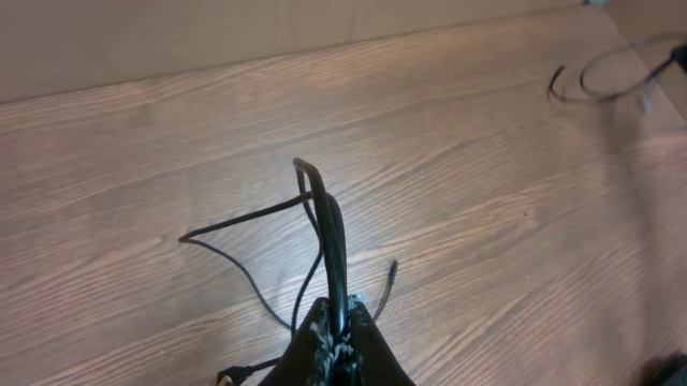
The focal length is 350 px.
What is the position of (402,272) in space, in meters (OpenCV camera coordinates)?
(0.088, 0.123, 0.539)

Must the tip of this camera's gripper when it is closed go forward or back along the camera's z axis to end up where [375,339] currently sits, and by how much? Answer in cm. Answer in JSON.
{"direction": "back", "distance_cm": 2.6}

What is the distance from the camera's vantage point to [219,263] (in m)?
0.484

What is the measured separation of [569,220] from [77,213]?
800mm

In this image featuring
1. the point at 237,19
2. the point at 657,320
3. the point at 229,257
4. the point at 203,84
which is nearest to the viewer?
the point at 229,257

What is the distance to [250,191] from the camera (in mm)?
528

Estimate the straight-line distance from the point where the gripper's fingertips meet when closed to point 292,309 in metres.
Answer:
0.416

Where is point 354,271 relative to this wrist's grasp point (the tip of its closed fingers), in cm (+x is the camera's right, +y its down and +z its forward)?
(1.6, 8.4, 42.8)

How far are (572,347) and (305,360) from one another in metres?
0.666

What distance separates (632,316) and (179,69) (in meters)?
0.882

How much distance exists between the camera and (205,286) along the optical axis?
47.0 centimetres

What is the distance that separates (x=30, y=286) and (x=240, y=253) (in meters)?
0.251

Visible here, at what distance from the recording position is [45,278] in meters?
0.432

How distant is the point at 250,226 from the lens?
0.511 m

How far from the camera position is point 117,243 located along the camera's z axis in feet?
1.519

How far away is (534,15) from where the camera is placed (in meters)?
0.828

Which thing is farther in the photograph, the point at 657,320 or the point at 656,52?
the point at 656,52

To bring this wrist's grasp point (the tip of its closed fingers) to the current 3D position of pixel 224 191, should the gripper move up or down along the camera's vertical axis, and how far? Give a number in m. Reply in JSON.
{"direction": "up", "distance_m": 0.037}

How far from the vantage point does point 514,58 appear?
76.1cm

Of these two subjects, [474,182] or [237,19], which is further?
[474,182]

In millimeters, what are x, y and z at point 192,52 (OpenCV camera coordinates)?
(-238, -221, 541)

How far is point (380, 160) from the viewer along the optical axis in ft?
1.961

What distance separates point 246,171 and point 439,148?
0.341 meters

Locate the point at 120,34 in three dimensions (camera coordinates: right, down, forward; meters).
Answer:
(-0.304, -0.215, 0.468)

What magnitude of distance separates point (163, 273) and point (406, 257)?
13.75 inches

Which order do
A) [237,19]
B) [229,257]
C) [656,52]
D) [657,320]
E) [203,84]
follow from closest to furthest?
[229,257] < [237,19] < [203,84] < [657,320] < [656,52]

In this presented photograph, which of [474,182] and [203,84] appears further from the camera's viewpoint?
[474,182]
